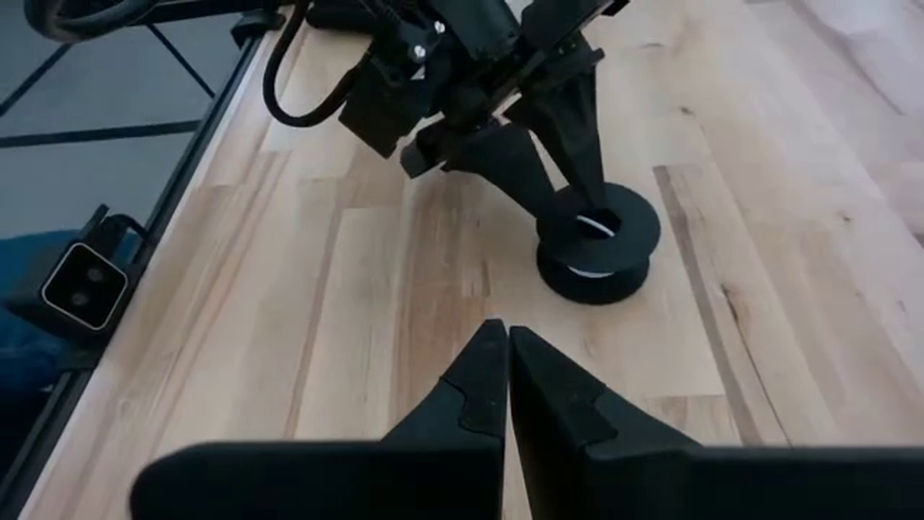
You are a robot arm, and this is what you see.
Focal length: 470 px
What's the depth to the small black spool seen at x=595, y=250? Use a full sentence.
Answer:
Relative to the camera, the small black spool seen at x=595, y=250 sits at a depth of 25.2 cm.
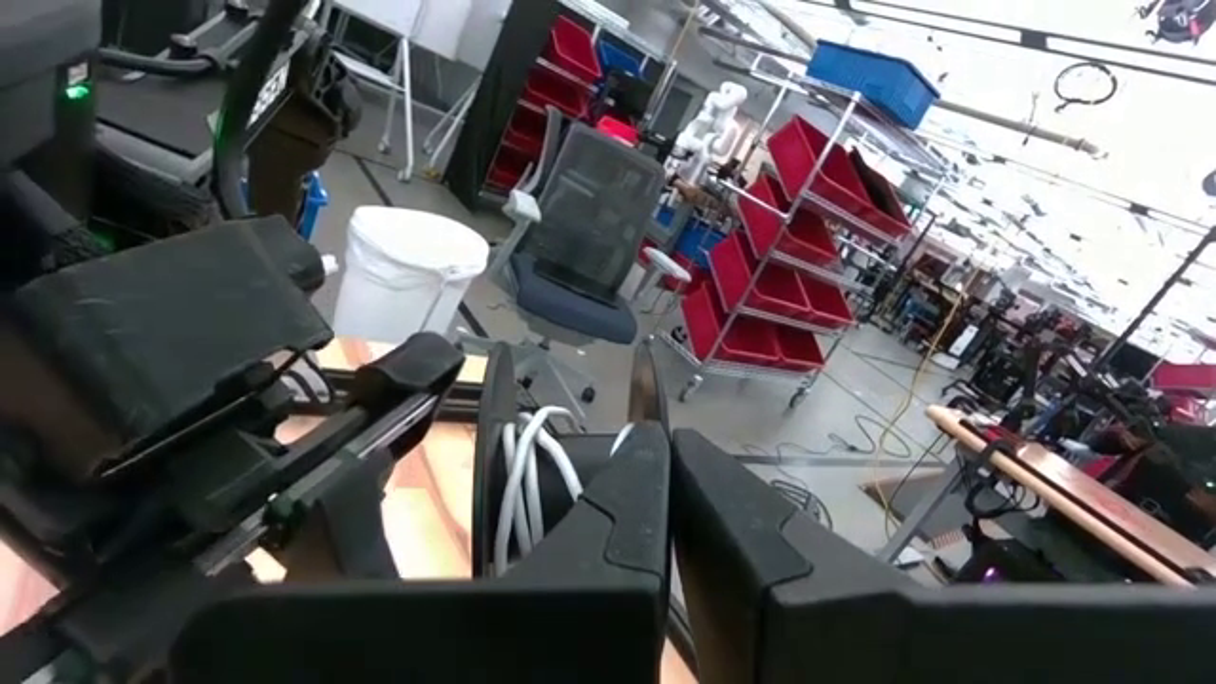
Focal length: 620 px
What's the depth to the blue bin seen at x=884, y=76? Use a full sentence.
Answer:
Relative to the camera, the blue bin seen at x=884, y=76 sits at a depth of 277.9 cm.
